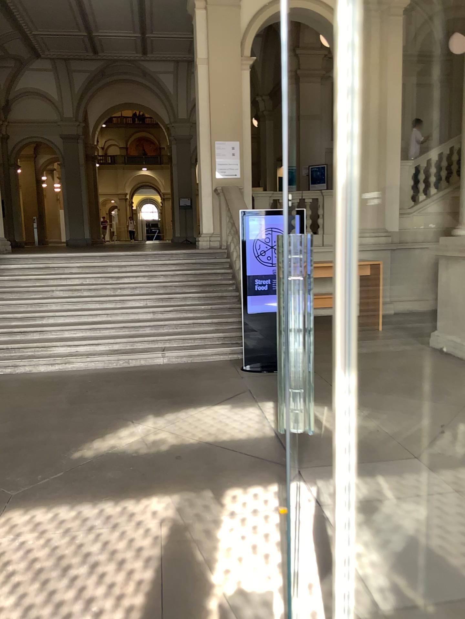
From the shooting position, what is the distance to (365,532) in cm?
264

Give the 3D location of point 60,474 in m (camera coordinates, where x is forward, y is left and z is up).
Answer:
(3.38, 1.12, -1.13)

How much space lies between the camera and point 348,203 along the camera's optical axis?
1614 mm

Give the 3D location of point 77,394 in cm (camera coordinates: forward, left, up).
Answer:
(500, 150, -89)

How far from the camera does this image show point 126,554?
2.50 metres

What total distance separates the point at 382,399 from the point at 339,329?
3307 mm

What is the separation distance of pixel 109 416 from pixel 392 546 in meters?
2.65

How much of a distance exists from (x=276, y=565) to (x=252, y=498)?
0.64 meters

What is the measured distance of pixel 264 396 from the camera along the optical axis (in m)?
4.93

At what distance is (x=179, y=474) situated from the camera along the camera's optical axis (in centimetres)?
335

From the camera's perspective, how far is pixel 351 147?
1.61 metres

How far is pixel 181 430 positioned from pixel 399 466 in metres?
1.66

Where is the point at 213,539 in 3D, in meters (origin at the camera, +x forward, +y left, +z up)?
(2.61, 0.09, -1.20)

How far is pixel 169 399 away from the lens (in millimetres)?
4844

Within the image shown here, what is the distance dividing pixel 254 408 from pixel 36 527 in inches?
87.3

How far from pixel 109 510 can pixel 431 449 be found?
85.9 inches

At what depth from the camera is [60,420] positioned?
432cm

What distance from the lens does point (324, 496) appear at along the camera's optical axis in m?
3.04
